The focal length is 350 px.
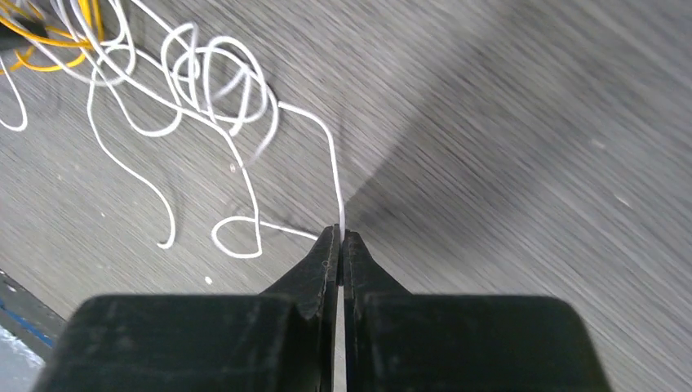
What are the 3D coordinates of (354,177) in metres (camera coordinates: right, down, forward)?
(0.003, -0.008, 0.146)

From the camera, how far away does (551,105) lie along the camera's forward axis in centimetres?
11.0

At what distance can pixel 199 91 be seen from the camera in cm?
15.4

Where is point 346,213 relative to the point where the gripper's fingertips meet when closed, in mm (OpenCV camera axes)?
(2, -10, 7)

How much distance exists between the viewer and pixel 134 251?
22.8 cm

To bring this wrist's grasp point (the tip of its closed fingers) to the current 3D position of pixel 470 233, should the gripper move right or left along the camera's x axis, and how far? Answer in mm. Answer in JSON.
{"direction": "right", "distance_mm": 52}

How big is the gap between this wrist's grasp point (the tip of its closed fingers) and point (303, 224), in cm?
2.6

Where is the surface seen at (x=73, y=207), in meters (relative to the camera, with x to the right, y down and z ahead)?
(-0.180, 0.007, 0.229)

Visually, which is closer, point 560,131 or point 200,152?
point 560,131

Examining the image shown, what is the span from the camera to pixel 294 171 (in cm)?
15.5

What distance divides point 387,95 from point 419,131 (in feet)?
0.058

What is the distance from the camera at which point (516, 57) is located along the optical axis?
107 mm

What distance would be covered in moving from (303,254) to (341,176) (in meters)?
0.050

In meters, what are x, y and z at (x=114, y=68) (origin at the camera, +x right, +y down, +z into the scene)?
(-0.105, -0.058, 0.158)

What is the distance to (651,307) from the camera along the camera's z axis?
128 millimetres

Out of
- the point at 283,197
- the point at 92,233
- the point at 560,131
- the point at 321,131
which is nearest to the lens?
the point at 560,131

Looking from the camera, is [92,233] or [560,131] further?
[92,233]

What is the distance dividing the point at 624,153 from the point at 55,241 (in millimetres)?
340

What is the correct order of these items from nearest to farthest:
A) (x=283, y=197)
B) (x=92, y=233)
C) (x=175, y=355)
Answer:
(x=175, y=355) < (x=283, y=197) < (x=92, y=233)

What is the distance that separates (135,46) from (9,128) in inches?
5.06

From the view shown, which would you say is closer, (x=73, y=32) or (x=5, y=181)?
(x=73, y=32)

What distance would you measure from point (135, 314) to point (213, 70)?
0.443ft

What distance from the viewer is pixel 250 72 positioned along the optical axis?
141 millimetres

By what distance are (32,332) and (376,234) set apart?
1.320 ft

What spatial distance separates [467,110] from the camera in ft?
0.392

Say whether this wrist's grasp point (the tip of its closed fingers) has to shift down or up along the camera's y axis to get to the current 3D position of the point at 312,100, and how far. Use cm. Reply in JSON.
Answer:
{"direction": "up", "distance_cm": 5.5}

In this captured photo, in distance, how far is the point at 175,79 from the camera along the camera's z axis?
15.5 centimetres
